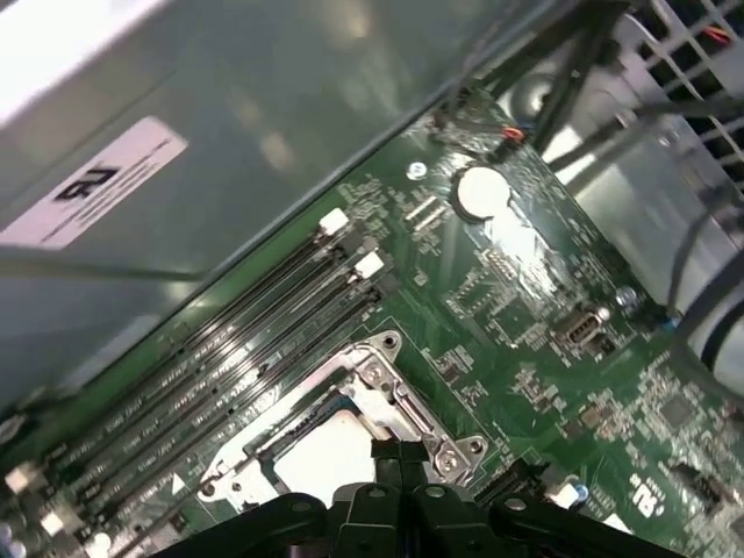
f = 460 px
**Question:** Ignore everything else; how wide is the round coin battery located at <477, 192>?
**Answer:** 2.4 cm

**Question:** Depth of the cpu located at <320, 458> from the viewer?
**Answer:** 17.9 cm

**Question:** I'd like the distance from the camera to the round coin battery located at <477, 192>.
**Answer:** 18.3 cm

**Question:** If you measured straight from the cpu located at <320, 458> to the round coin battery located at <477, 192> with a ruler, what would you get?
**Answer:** 12.2 cm

